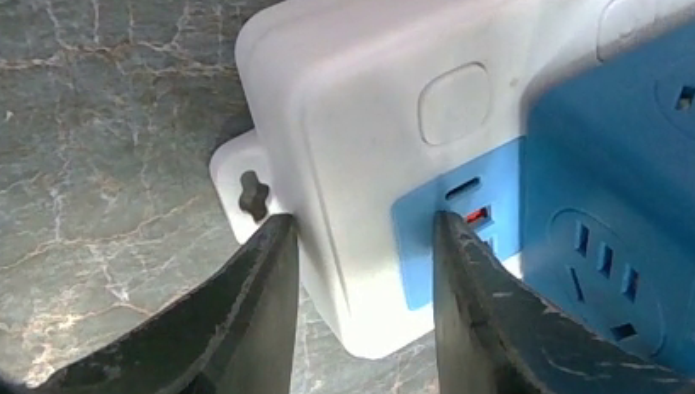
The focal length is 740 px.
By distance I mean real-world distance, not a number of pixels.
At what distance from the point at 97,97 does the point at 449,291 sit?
0.07 metres

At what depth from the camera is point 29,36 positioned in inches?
4.72

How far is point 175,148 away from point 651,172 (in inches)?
3.47

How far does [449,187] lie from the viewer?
0.14 meters

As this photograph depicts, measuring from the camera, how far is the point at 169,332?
8.9cm

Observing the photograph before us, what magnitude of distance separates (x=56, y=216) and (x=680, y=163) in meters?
0.11

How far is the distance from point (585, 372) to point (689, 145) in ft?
0.21

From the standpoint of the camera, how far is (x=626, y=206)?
123 mm

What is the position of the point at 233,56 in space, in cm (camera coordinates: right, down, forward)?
(-2.2, -2.7, 14.0)

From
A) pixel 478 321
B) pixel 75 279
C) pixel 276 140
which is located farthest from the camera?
pixel 75 279

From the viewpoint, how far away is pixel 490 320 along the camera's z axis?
3.59 inches

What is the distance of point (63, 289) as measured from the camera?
0.500 ft

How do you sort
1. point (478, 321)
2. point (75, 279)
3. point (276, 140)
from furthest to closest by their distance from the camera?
point (75, 279)
point (276, 140)
point (478, 321)

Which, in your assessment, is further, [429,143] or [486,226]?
[486,226]

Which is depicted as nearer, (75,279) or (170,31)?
(170,31)

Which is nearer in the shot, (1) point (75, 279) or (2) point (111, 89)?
(2) point (111, 89)

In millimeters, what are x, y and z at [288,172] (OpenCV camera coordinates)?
(-11, -5, 131)

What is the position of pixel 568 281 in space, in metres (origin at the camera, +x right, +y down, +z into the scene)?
(0.045, 0.017, 0.148)

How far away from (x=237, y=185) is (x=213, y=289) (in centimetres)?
5.2

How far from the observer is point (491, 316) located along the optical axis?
9.2 cm

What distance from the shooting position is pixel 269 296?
101 millimetres

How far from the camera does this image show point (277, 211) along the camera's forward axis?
149 millimetres

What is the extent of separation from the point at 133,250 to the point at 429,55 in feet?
0.25
